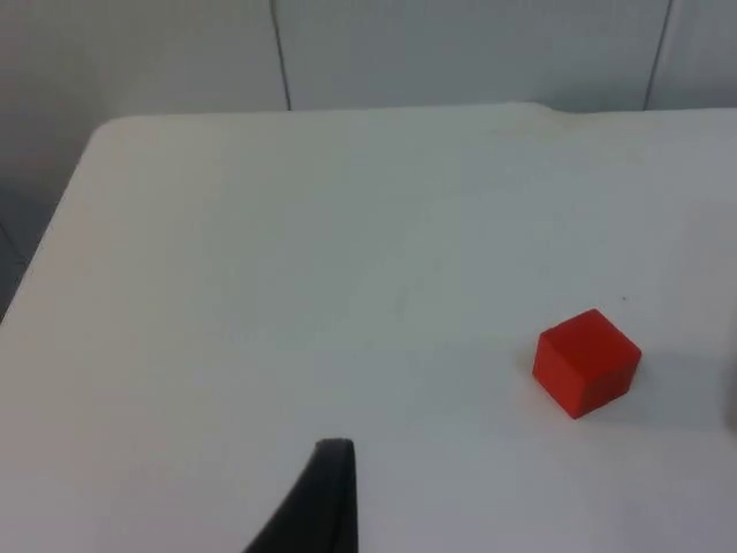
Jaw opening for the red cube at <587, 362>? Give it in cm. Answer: 6.9 centimetres.
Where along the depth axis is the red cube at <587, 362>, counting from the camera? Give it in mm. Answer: 473 millimetres.
